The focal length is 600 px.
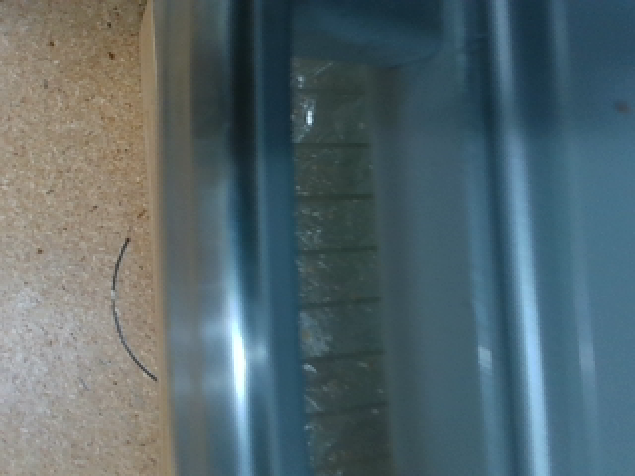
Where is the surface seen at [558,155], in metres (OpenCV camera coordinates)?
(0.039, -0.014, 0.104)

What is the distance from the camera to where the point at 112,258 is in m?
0.31

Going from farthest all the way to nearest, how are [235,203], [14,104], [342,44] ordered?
[14,104] > [342,44] > [235,203]

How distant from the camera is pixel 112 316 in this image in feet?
1.01

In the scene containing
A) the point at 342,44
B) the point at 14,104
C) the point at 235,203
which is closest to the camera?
the point at 235,203

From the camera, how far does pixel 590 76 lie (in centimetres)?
10.6

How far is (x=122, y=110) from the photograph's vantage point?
0.31 metres

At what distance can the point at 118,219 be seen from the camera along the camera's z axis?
1.013 ft

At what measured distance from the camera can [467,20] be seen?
0.10 meters

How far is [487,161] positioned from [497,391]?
40 millimetres

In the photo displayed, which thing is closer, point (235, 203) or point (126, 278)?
point (235, 203)

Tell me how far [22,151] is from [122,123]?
0.157 ft

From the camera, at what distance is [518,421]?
0.10 metres

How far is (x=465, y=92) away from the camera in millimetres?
104

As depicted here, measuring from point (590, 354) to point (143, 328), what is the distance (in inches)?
9.95

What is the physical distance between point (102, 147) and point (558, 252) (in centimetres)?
25.7

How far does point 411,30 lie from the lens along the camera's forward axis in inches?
3.96

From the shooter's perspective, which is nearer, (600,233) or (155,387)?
(600,233)

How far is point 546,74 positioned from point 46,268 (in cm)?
26.4

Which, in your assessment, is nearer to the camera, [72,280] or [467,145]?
[467,145]

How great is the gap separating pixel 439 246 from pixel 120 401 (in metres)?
0.25

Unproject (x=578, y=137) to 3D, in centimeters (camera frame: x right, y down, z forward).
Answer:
(4.3, -1.7, 10.5)

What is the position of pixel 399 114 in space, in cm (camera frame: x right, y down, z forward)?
(1.3, -2.2, 11.2)
